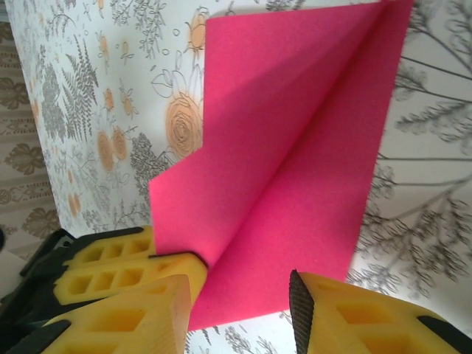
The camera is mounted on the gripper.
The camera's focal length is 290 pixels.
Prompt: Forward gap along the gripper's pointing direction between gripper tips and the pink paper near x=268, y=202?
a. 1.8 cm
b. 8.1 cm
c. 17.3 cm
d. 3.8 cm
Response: d

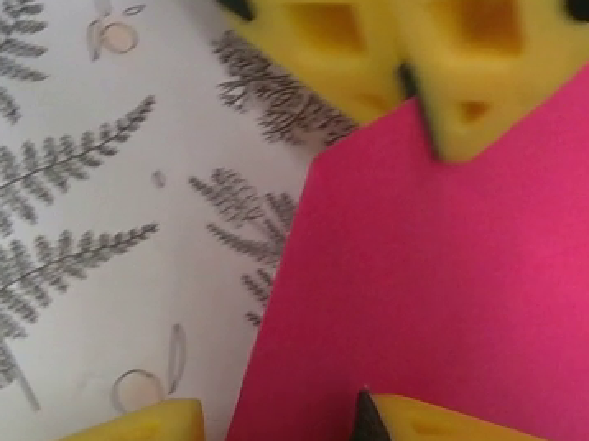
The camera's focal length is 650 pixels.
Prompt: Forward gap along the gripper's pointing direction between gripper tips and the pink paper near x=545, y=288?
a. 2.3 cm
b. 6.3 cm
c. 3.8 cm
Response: a

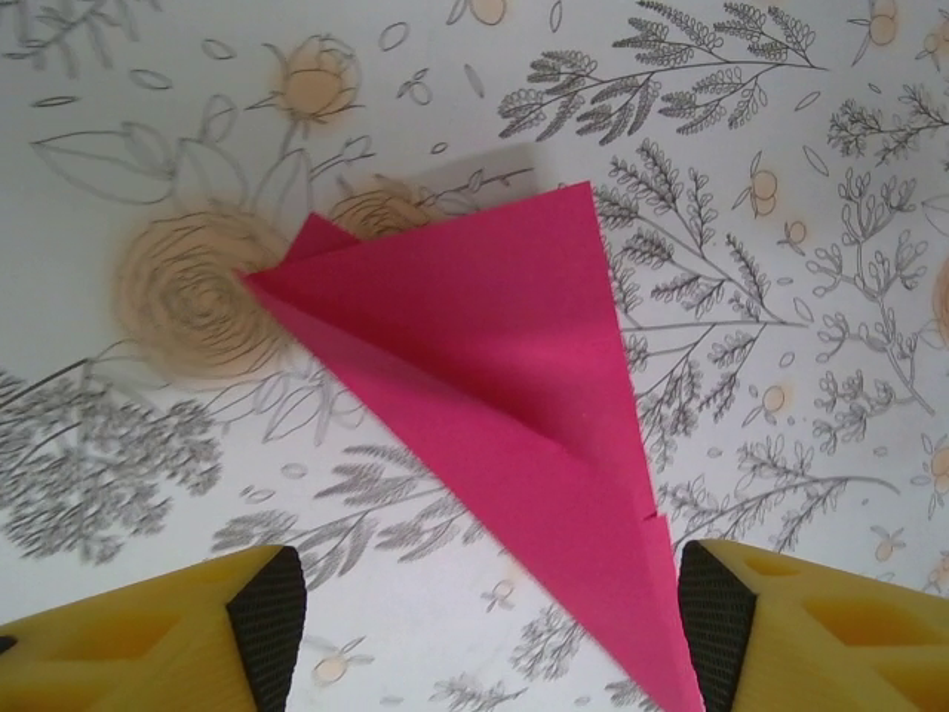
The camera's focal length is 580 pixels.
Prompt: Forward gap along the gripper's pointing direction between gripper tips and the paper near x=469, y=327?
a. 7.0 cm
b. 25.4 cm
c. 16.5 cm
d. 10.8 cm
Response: a

